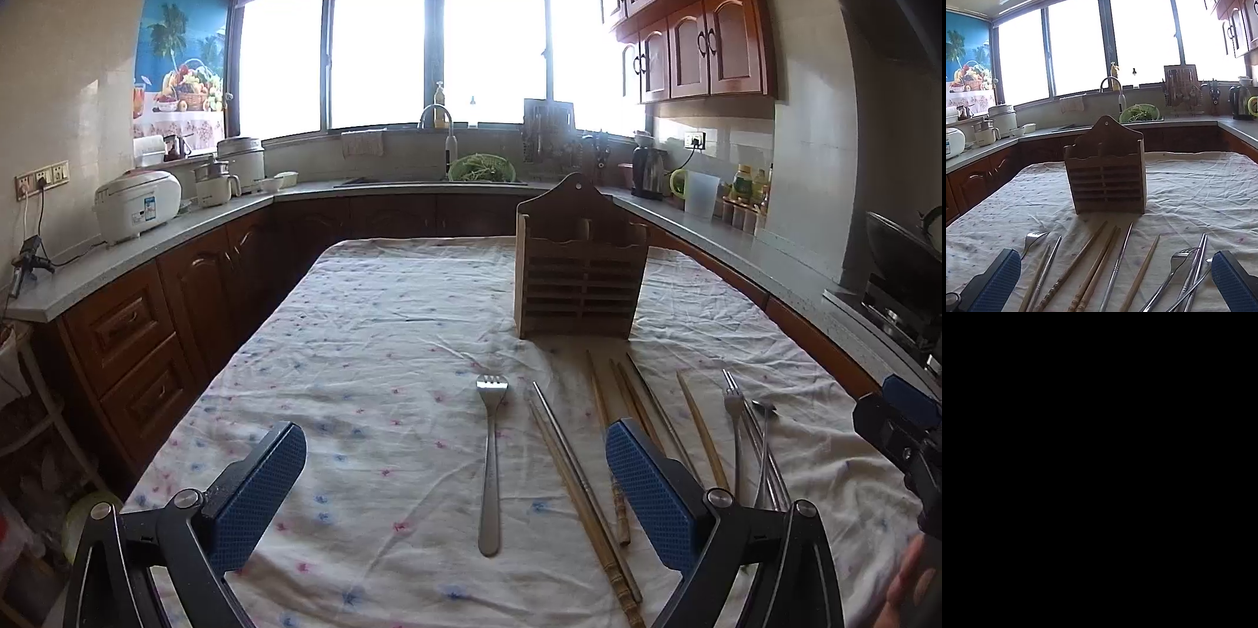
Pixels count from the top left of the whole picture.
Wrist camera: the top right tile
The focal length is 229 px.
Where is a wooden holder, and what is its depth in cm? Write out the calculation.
Position in the image: (1106, 173)
Endpoints: (1105, 115), (1105, 212)
Apparent size = 212 - 115 = 97 px
Real size ~ 19.8 cm
Distance from the camera = focal length * real size / apparent size = 229 * 19.8 / 97 = 46.7 cm
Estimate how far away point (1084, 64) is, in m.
2.054
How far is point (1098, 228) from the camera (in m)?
0.402
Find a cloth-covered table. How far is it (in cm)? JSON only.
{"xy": [1240, 197], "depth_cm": 43.3}
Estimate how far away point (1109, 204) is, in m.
0.449
